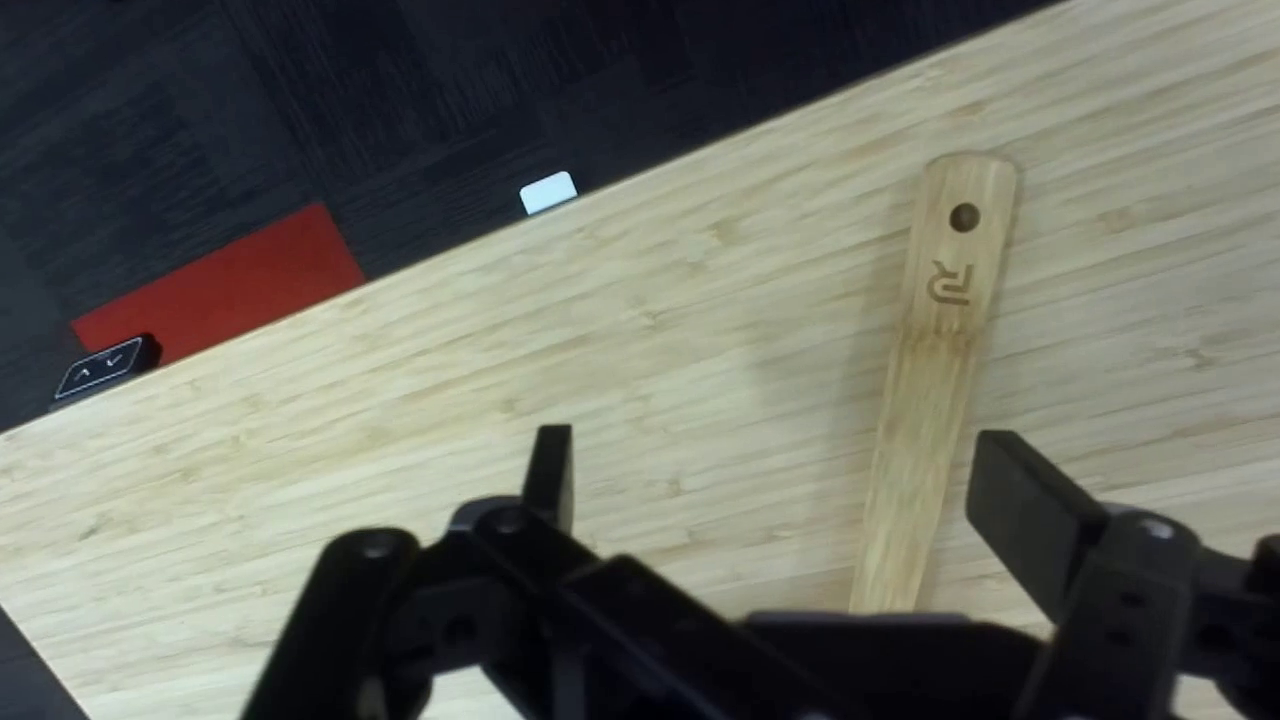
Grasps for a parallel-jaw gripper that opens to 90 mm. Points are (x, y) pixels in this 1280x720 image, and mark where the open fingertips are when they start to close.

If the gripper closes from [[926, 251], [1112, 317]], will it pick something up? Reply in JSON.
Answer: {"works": false, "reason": "finger_hits_object"}

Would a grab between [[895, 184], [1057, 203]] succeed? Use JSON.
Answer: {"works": false, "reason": "off_balance"}

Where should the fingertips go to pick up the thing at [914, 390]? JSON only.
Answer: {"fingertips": [[843, 375], [989, 396]]}

